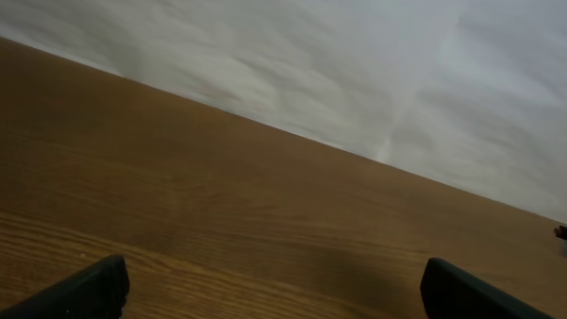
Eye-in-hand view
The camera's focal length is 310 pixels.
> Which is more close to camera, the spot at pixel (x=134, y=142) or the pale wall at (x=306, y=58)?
spot at pixel (x=134, y=142)
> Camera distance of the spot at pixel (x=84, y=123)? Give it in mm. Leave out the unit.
432
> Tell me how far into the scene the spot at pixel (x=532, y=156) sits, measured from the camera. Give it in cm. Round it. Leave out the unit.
69
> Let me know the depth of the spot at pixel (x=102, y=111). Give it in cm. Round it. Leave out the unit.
47
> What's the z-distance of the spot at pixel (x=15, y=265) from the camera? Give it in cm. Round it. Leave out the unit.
23
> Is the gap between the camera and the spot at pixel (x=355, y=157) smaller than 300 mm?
No
